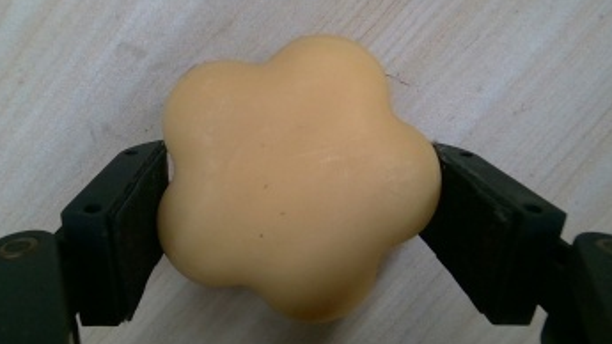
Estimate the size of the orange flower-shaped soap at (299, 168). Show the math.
Real size ≈ 5.9 cm
Edge pixels: (292, 315), (307, 37)
Size in pixels = √((307 - 292)² + (315 - 37)²) = 278 px
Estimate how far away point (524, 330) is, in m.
0.117
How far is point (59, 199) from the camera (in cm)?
11.4
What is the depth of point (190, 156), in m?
0.078
